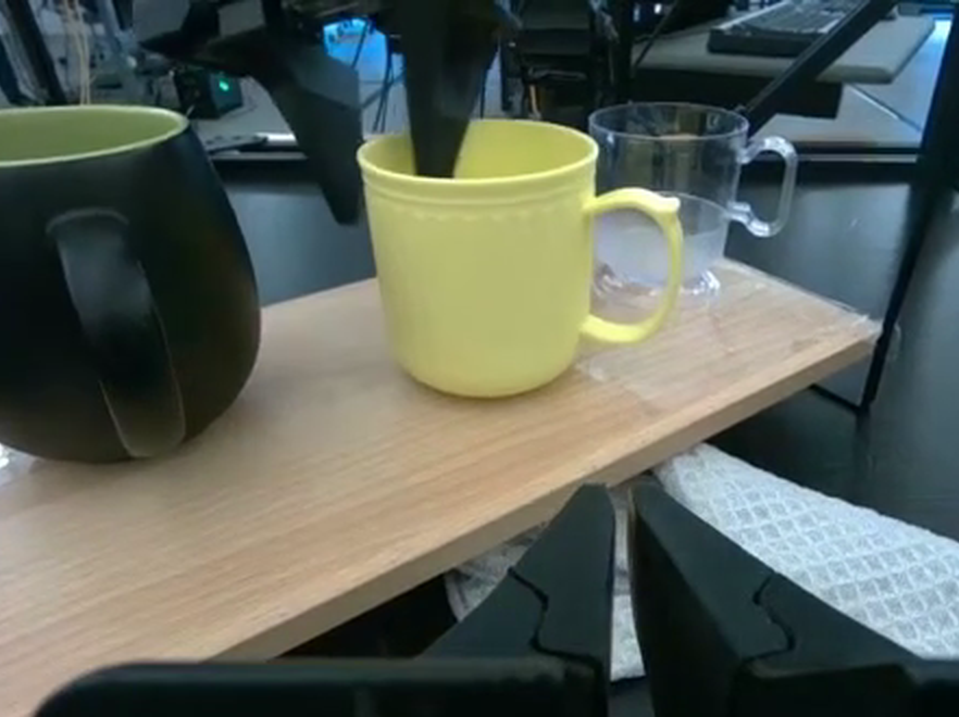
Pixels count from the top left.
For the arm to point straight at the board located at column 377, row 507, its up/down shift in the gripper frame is 6 cm down.
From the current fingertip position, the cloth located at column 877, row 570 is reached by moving 10 cm right, 8 cm down and 10 cm forward.
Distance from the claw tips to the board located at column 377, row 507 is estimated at 14 cm.
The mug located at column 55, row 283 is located 18 cm from the end effector's fingertips.
